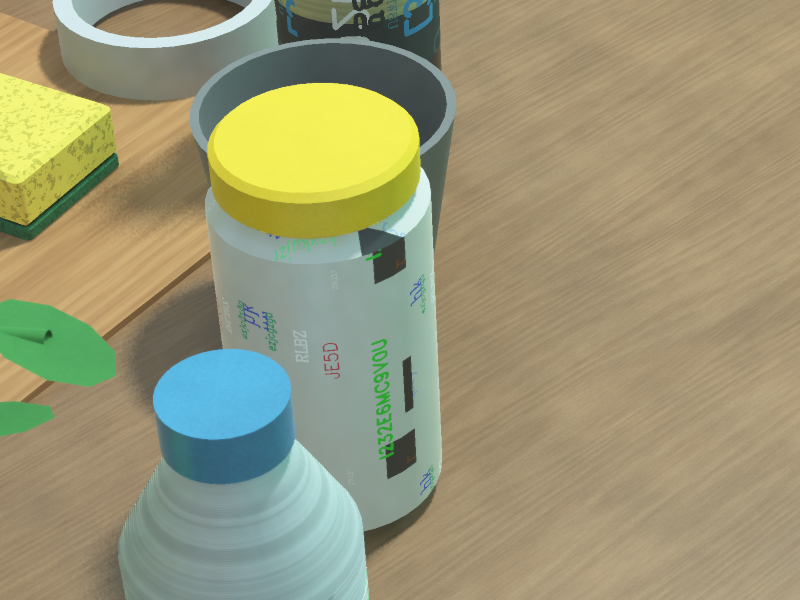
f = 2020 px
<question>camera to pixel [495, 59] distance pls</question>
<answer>816 mm</answer>
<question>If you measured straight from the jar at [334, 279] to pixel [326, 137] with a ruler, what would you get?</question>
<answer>39 mm</answer>
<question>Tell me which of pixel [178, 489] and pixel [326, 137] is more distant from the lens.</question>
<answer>pixel [326, 137]</answer>
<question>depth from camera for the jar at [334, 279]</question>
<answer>540 mm</answer>
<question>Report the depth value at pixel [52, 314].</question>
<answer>362 mm</answer>
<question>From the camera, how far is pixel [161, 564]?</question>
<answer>446 mm</answer>
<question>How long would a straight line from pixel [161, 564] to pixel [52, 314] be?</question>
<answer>101 mm</answer>
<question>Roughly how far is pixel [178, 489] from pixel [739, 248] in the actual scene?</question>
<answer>322 mm</answer>
